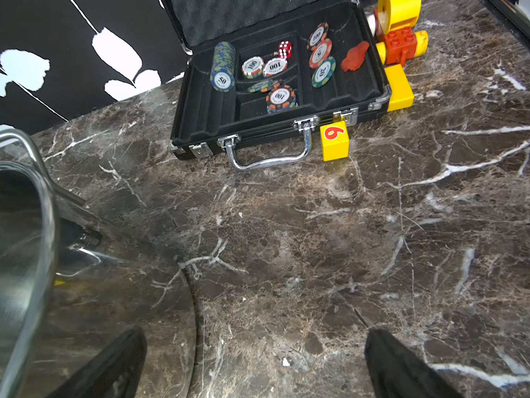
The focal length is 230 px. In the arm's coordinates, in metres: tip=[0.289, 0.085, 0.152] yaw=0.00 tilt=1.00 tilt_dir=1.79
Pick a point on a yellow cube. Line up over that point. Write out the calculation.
Yellow cube: at (335, 141)
Spot straight below the gripper: (301, 341)
Error right in the picture ≈ 0.059 m
Error up in the picture ≈ 0.180 m
Picture right, in the arm's axes = (cos(yaw), sin(yaw)) = (cos(0.00), sin(0.00)) = (1.000, 0.000)
Picture up, in the arm's axes = (-sin(yaw), cos(yaw)) = (0.000, 1.000)
Move = error right × picture right + error up × picture up = 0.059 × (1.000, 0.000) + 0.180 × (0.000, 1.000) = (0.059, 0.180) m
Target = tip + move = (0.289, 0.085) + (0.059, 0.180) = (0.348, 0.265) m
Length of the move = √(0.059² + 0.180²) = 0.189 m
Lined up before moving (within 0.02 m)? 0.189 ≥ 0.02, so no
